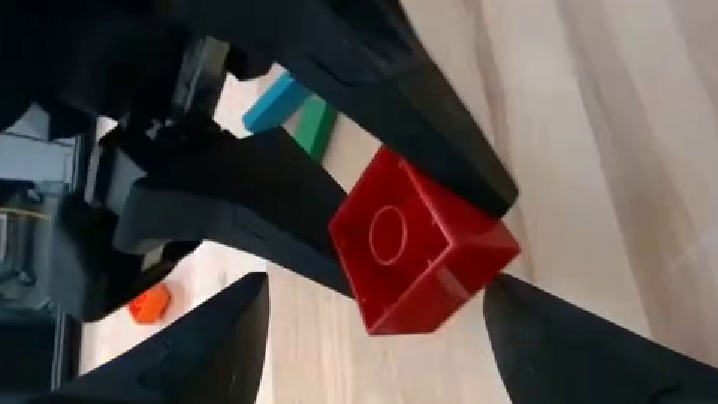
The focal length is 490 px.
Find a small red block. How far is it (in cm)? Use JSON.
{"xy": [424, 249], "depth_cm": 9.4}
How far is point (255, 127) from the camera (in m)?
0.379
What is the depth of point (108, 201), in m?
0.134
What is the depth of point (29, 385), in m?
2.277
